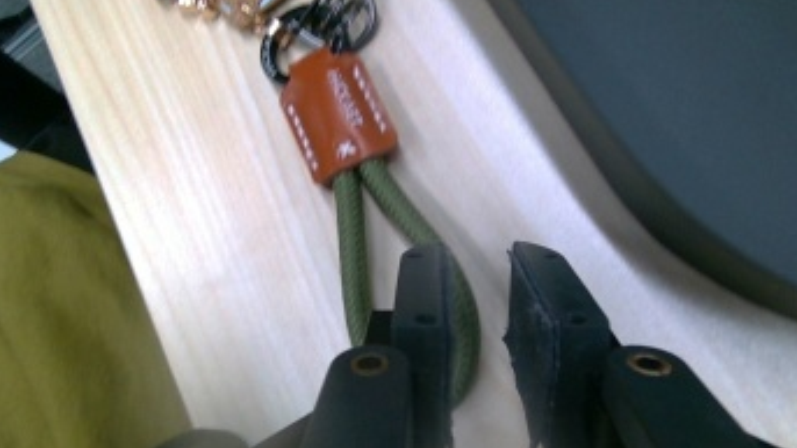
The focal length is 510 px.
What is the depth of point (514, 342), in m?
0.095
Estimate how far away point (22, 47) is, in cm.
118.0
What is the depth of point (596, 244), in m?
0.124
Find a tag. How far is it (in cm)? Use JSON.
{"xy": [338, 117], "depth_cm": 13.5}
